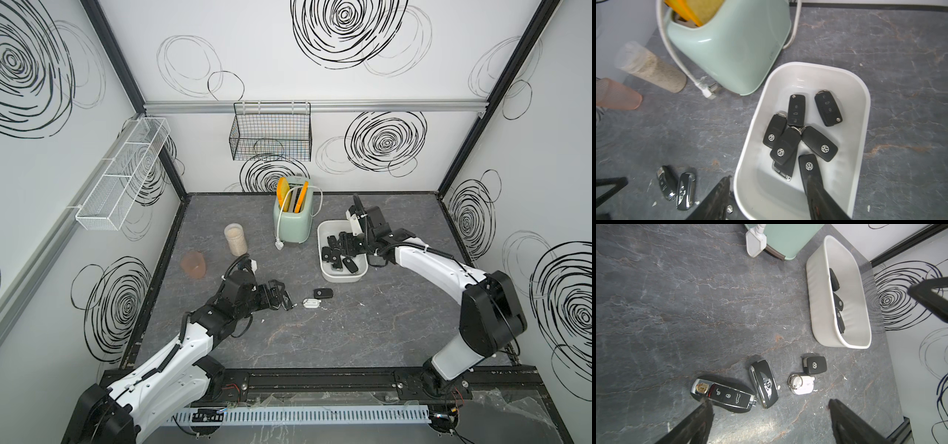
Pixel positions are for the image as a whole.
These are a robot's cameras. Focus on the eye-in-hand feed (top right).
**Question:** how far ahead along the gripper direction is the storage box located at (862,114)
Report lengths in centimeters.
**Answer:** 9.8 centimeters

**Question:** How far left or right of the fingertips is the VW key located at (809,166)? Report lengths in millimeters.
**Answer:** right: 72 millimeters

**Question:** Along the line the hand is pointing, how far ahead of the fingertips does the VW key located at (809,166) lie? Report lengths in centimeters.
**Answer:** 9.1 centimeters

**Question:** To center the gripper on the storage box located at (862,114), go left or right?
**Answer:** right

